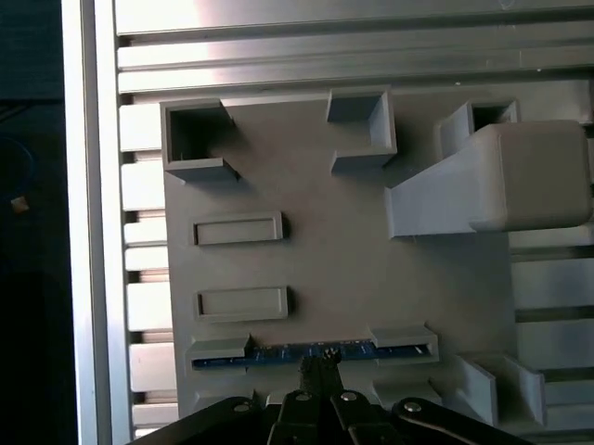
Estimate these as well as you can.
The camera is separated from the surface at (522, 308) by 24 cm.
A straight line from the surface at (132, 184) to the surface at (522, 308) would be 27 cm long.
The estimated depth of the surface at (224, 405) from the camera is 11 cm.
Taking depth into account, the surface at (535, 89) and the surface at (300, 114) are 16 cm apart.
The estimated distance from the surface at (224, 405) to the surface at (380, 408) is 5 cm.
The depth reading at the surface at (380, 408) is 12 cm.
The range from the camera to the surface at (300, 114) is 24 cm.
